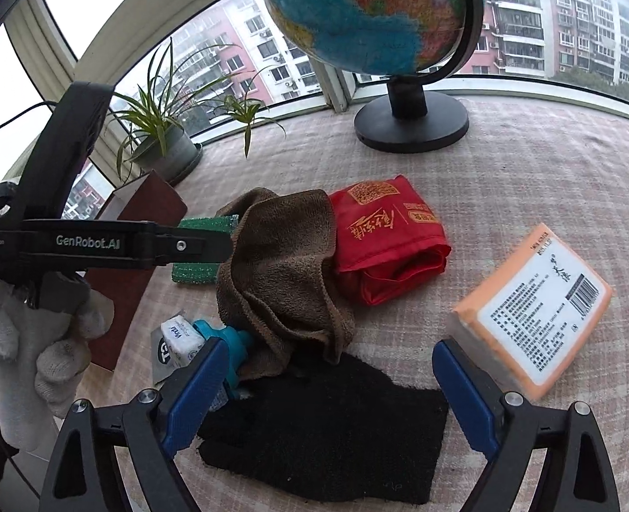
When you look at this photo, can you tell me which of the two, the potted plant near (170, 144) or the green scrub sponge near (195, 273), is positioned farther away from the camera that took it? The potted plant.
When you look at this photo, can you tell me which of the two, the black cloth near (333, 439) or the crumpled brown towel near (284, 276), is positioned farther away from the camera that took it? The crumpled brown towel.
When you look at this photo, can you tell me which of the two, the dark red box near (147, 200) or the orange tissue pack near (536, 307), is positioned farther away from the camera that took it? The dark red box.
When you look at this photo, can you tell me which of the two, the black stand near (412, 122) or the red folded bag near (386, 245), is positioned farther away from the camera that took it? The black stand.
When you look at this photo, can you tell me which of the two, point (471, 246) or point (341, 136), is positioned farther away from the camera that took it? Point (341, 136).
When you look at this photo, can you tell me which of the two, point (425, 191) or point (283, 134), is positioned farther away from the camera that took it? Point (283, 134).
